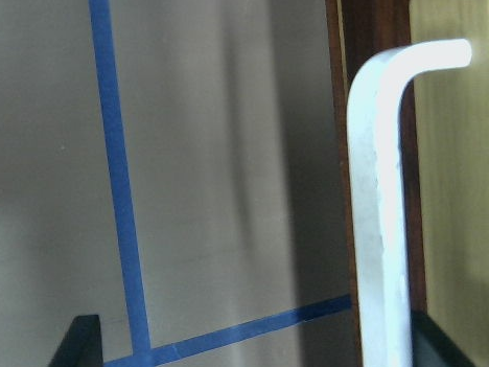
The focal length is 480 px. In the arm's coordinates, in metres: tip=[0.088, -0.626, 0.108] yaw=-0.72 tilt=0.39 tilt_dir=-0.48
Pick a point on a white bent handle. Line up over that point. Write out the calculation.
White bent handle: pixel (382, 79)
Spot straight below the gripper: (155, 252)
Error right in the picture ~ 0.027 m
Error up in the picture ~ 0.077 m
Picture right, in the arm's axes = (cos(yaw), sin(yaw)) = (cos(-0.72), sin(-0.72)) = (0.752, -0.659)
Picture up, in the arm's axes = (-sin(yaw), cos(yaw)) = (0.659, 0.752)
Move = error right * picture right + error up * picture up = 0.027 * (0.752, -0.659) + 0.077 * (0.659, 0.752) = (0.071, 0.040) m
New position = tip + move = (0.088, -0.626) + (0.071, 0.040) = (0.159, -0.586) m
Length of the move = sqrt(0.071**2 + 0.040**2) = 0.081 m
Lined up to begin with (within 0.02 m)? 0.081 >= 0.02, so no
